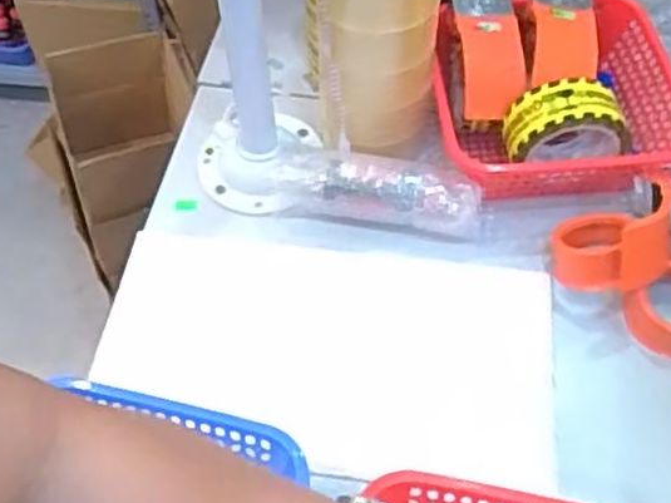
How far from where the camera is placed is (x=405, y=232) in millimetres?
777

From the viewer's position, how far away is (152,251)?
2.600 feet

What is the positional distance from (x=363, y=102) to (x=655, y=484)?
0.38 meters

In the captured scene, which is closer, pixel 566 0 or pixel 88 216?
pixel 566 0

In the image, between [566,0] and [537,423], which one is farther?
[566,0]

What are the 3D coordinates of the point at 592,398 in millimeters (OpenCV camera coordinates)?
(208, 118, 717)

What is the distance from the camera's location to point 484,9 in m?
0.84

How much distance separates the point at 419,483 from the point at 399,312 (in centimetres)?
21.6

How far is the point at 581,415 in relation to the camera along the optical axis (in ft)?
2.33

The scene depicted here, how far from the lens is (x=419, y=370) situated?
2.532 ft

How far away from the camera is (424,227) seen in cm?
77.1

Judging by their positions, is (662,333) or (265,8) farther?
(265,8)

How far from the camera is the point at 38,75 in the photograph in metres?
1.79

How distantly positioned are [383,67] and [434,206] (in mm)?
132

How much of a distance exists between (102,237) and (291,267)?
351mm

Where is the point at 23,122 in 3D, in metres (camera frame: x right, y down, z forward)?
(-0.682, -0.281, 1.826)

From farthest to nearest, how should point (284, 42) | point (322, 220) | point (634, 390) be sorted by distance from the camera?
point (284, 42)
point (322, 220)
point (634, 390)

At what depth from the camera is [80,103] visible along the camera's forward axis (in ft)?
3.51

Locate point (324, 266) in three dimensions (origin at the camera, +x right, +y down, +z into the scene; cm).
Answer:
(-1.1, 1.3, 79.1)

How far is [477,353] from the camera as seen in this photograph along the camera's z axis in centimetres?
75.7

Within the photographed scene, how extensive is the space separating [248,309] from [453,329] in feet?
0.61

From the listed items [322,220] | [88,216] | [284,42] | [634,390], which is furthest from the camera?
[88,216]

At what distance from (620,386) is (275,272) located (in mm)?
311
